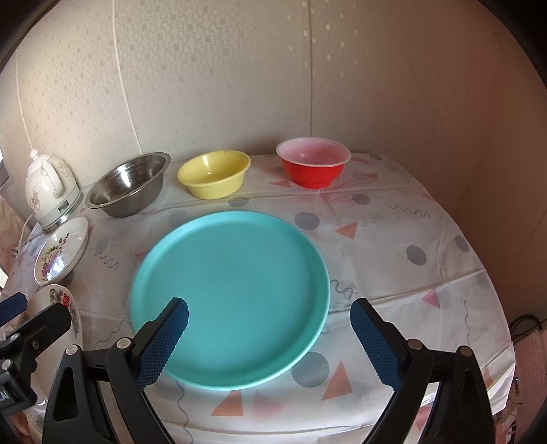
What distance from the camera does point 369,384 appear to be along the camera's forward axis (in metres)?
0.128

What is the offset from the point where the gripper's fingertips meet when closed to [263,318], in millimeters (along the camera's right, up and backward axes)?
(-7, -35, -50)

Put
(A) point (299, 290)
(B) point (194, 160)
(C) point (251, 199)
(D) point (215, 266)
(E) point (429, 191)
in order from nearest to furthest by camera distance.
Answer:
(A) point (299, 290) → (D) point (215, 266) → (C) point (251, 199) → (B) point (194, 160) → (E) point (429, 191)

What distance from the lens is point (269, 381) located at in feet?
0.460

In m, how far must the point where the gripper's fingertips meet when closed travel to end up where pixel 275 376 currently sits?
0.069

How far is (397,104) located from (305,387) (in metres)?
0.582

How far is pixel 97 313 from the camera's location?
0.572 feet

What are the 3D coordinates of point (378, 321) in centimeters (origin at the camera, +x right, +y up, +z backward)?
(4.9, -3.7, -8.0)

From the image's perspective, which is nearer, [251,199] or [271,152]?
[251,199]

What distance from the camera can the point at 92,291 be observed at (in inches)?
7.69

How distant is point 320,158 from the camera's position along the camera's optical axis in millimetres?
346

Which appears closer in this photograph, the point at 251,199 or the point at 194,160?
the point at 251,199

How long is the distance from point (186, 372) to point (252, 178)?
11.76 inches

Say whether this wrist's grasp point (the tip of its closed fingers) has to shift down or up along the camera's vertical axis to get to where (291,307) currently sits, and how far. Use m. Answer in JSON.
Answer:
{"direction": "down", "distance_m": 0.027}

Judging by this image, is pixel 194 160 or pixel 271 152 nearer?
pixel 194 160

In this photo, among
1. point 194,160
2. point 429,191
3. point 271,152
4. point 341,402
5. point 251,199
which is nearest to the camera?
point 341,402

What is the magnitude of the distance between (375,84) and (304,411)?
0.573 metres

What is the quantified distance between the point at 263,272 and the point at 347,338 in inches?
4.15

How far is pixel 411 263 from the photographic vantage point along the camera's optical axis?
0.208 meters

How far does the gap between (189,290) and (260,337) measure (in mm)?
87

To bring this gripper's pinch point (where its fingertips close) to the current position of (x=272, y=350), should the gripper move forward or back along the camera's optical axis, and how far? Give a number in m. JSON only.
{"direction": "forward", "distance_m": 0.029}

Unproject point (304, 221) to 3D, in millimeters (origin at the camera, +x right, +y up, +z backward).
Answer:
(43, 22, -258)

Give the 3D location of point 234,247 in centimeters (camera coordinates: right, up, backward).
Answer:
(-4.0, -1.0, -23.8)

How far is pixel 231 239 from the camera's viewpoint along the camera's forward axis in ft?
0.804

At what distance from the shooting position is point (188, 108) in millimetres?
351

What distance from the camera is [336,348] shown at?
0.155m

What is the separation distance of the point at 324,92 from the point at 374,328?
457 millimetres
